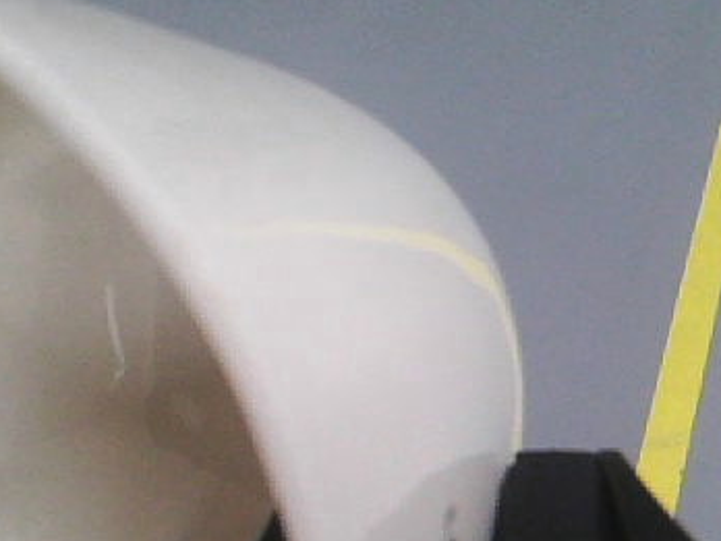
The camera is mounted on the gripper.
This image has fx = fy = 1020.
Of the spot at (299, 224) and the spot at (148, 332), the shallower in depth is the spot at (299, 224).
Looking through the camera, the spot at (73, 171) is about 16 cm away.
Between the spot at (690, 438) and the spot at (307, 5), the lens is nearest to the spot at (690, 438).
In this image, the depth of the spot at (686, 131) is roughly 151 cm.
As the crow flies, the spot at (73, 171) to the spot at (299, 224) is 7 cm.
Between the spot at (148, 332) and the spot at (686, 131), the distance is 145 cm.
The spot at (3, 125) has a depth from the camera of 16 cm.
